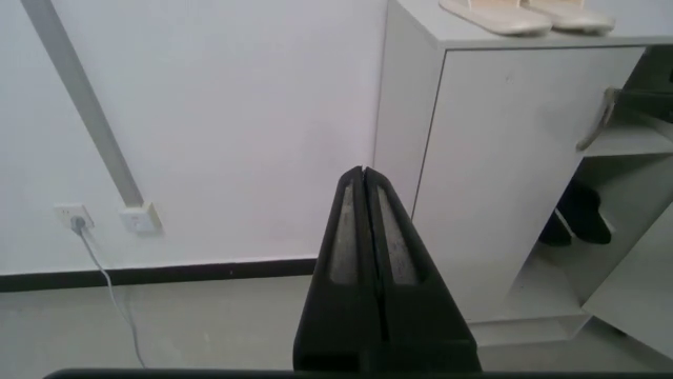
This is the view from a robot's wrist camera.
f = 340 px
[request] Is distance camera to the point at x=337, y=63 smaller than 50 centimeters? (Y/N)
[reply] N.
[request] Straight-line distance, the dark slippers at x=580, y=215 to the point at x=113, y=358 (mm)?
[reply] 1256 millimeters.
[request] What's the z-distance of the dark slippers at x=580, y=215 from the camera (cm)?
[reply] 82.0 centimeters.
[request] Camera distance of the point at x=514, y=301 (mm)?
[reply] 930 millimeters.
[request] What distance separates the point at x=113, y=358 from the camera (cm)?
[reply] 90.6 centimeters.
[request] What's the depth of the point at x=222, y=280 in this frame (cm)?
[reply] 107.0 centimeters.
